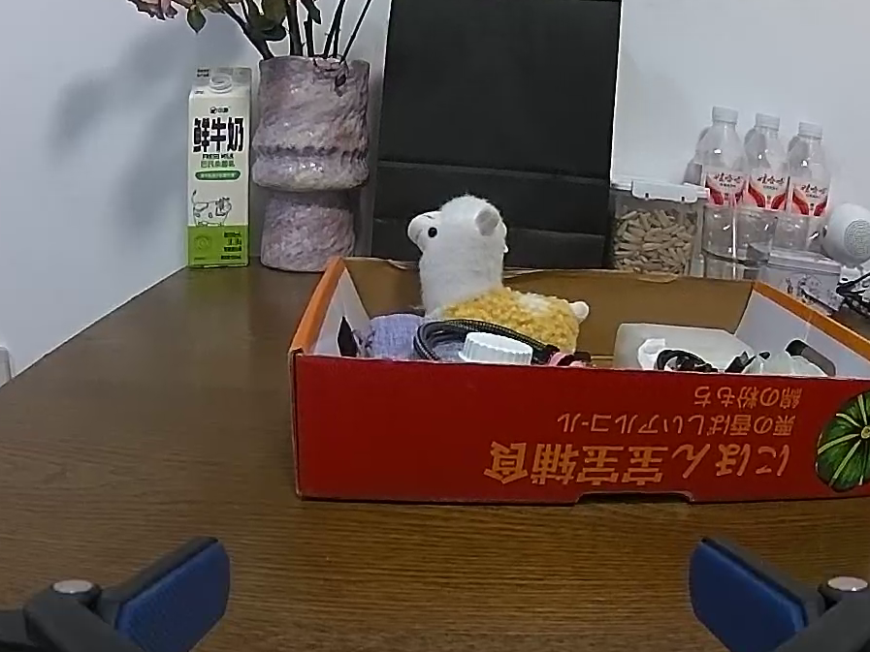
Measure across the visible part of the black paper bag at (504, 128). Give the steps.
Real size ≈ 25.5 cm
Edges: (378, 120), (612, 136)
Size in pixels = √((612 − 378)² + (136 − 120)²) = 235 px
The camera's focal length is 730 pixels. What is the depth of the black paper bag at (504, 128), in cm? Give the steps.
Depth = focal length × real size ÷ size in pixels = 730 × 25.5 ÷ 235 = 79.2 cm
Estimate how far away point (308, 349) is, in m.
0.33
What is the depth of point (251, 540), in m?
0.30
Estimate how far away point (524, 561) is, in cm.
30.0
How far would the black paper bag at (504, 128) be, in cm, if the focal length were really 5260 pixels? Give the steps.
Depth = focal length × real size ÷ size in pixels = 5260 × 25.5 ÷ 235 = 570.8 cm
